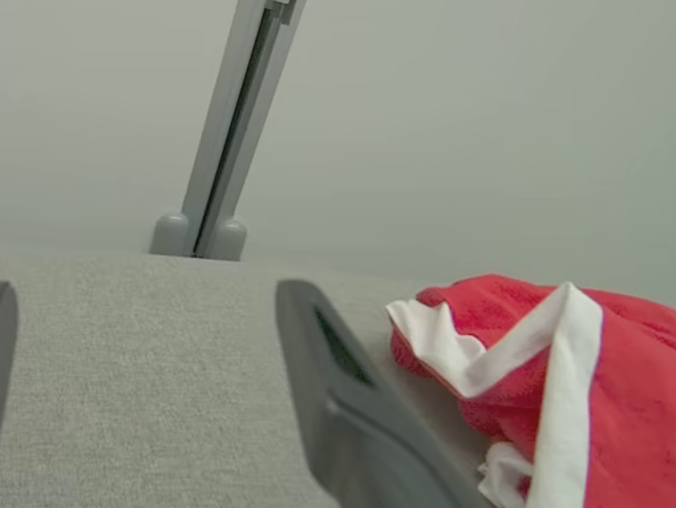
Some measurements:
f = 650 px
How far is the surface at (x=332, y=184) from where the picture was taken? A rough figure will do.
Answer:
795 millimeters.
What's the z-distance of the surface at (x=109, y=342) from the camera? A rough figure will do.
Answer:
305 millimeters.
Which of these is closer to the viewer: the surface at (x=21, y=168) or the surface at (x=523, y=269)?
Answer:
The surface at (x=21, y=168).
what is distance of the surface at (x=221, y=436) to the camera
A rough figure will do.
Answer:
275 millimeters.
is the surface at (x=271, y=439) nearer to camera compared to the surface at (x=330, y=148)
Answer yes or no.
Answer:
Yes.
